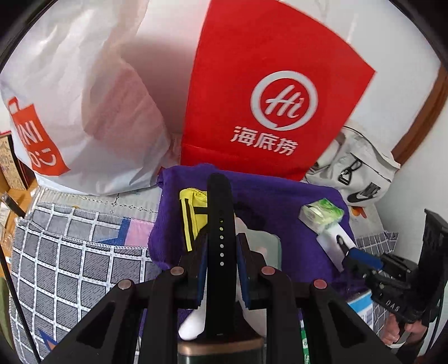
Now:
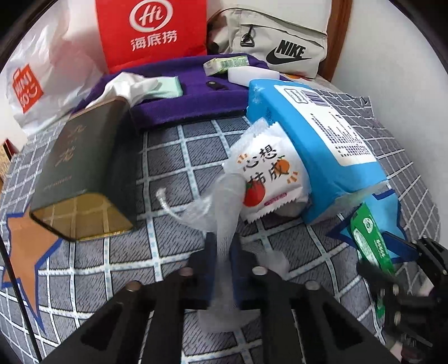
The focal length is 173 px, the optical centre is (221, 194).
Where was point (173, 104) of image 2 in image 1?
hidden
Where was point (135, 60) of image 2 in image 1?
[225, 153]
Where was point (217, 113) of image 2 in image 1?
hidden
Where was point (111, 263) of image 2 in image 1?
out of view
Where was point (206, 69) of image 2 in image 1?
[304, 216]
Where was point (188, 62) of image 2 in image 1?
[286, 188]
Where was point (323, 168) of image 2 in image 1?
out of view
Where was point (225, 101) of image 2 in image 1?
hidden
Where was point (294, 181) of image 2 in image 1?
out of view
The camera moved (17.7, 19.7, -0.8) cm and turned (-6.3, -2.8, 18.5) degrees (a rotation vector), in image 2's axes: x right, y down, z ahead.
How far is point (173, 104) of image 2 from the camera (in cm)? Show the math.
In image 1: hidden, so can't triangulate
Estimated depth ≈ 16.4 cm
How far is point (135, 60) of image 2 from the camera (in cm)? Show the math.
In image 1: (225, 153)
Lens distortion: too large to triangulate
Estimated depth ≈ 24.5 cm
